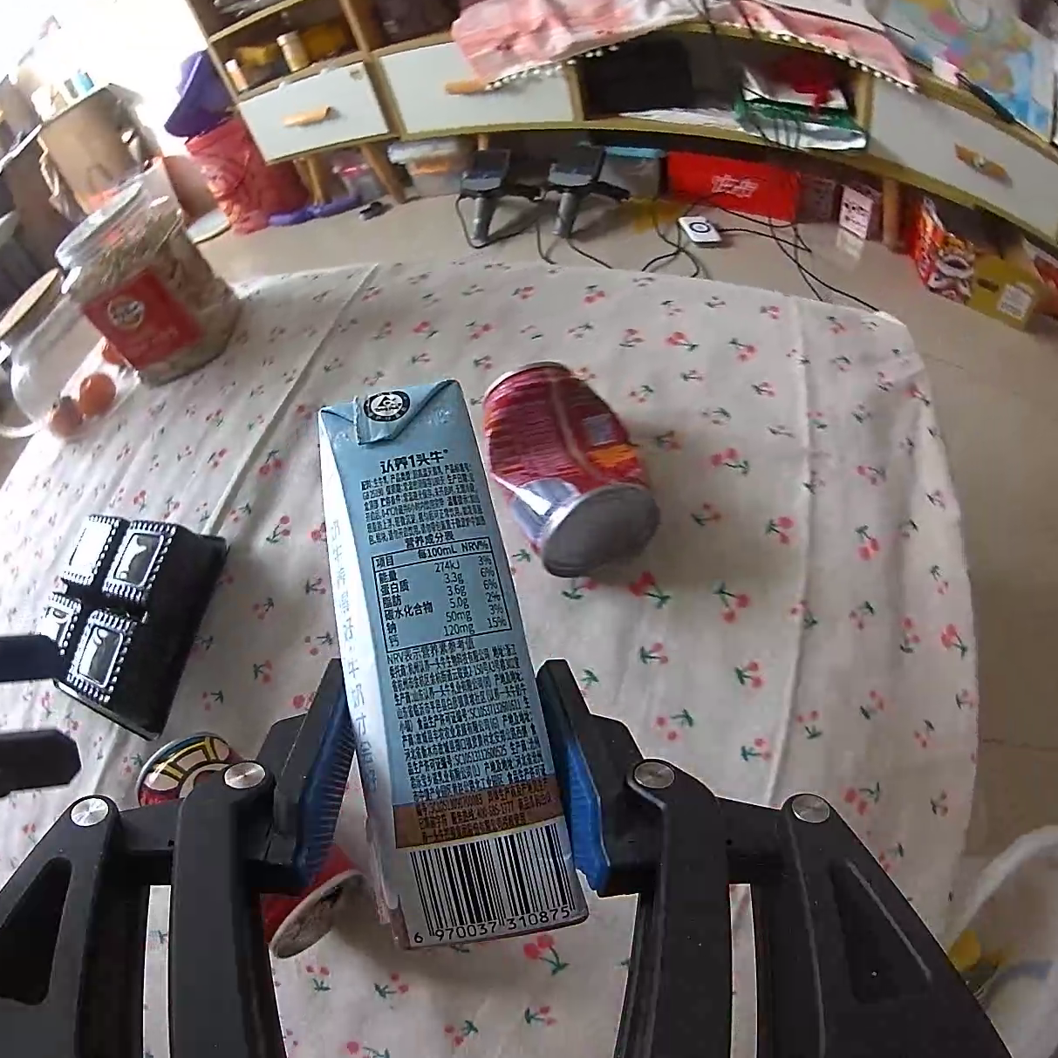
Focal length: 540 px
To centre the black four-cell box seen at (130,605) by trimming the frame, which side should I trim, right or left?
right
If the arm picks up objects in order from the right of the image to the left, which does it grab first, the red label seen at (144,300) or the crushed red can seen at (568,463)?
the crushed red can
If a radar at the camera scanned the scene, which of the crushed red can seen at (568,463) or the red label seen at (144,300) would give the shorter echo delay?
the crushed red can
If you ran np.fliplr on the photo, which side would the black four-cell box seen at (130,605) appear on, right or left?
right
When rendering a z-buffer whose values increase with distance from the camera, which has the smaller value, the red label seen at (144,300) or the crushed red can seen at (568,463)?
the crushed red can
